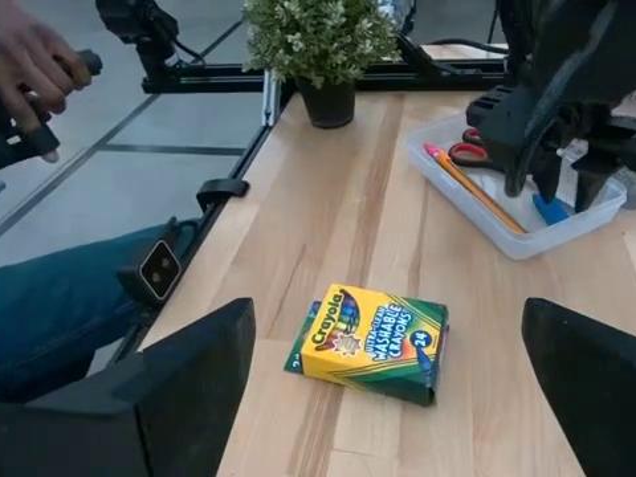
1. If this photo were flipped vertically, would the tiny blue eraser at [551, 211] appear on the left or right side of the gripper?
right
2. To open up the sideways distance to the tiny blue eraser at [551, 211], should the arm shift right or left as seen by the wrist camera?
left
